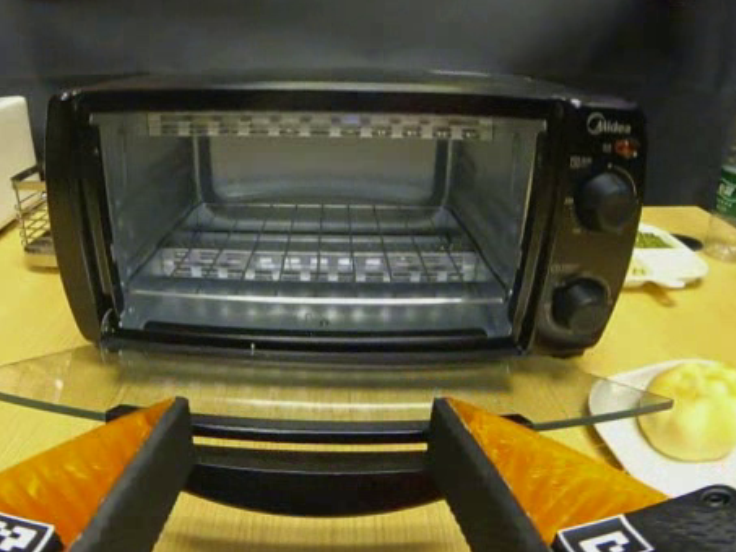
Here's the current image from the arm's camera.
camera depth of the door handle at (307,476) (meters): 0.142
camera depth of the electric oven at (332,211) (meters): 0.474
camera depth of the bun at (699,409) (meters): 0.249
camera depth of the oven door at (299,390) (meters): 0.296
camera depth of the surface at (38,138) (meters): 0.613
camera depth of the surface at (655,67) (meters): 0.664
